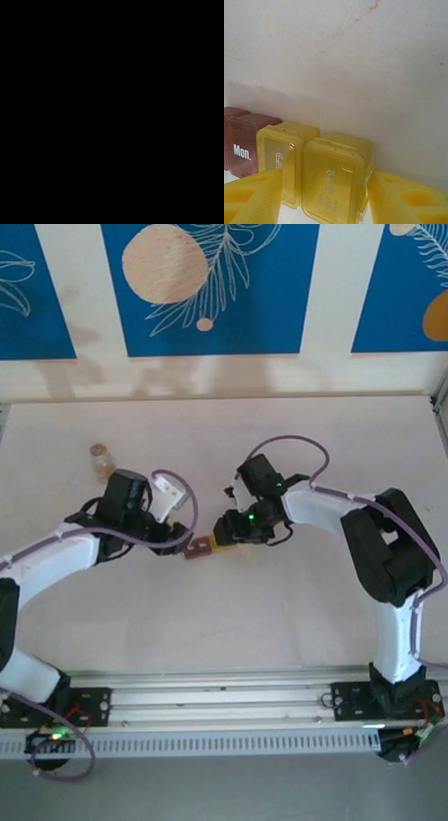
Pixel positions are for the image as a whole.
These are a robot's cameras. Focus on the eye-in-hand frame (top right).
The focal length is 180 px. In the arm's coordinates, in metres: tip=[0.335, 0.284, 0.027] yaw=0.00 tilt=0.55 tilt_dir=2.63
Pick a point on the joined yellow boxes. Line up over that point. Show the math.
Joined yellow boxes: at (331, 182)
Spot straight below the gripper: (326, 177)
Gap right in the picture ≈ 0.008 m
Gap up in the picture ≈ 0.006 m, ignoring height (the point only appears below the landing spot because of the viewpoint)
Picture right, in the arm's axes = (cos(yaw), sin(yaw)) = (cos(0.00), sin(0.00)) = (1.000, 0.000)
Picture up, in the arm's axes = (-sin(yaw), cos(yaw)) = (0.000, 1.000)
Move = gap right × picture right + gap up × picture up = 0.008 × (1.000, 0.000) + 0.006 × (0.000, 1.000) = (0.008, 0.006) m
Goal = tip + move = (0.335, 0.284) + (0.008, 0.006) = (0.343, 0.290) m
Length of the move = √(0.008² + 0.006²) = 0.010 m
Lined up already (within 0.02 m)? 0.010 < 0.02, so yes
